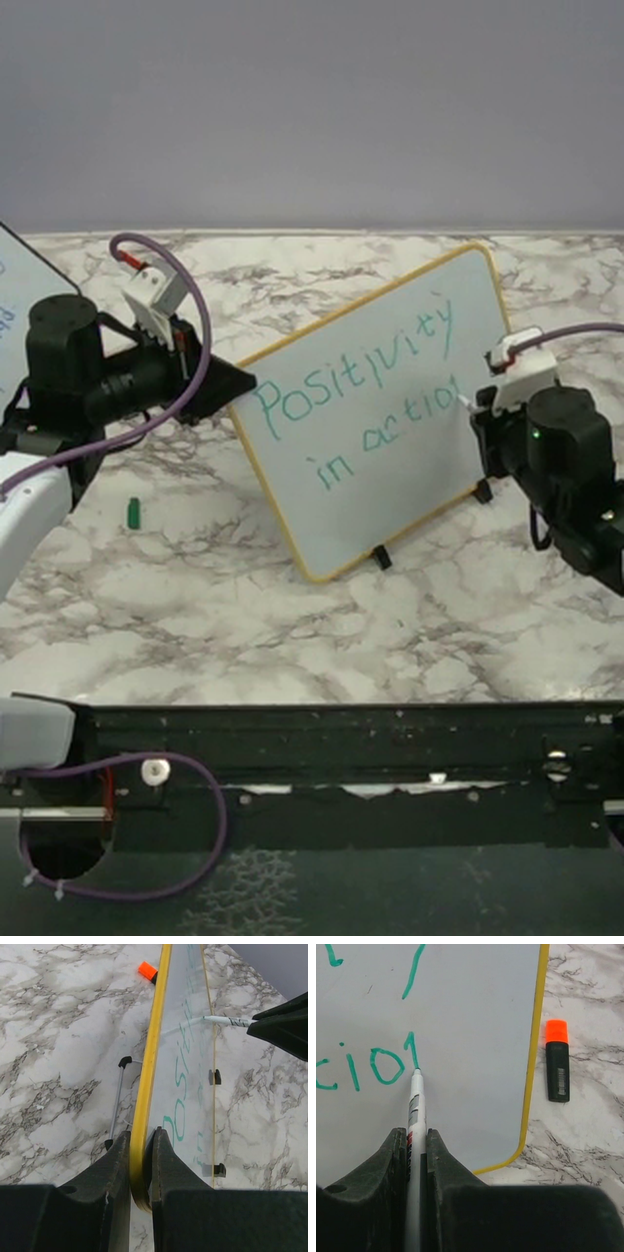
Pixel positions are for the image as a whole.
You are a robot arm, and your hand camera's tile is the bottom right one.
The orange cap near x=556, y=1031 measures 0.025 meters across.
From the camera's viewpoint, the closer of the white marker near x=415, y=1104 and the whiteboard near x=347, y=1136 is the white marker.
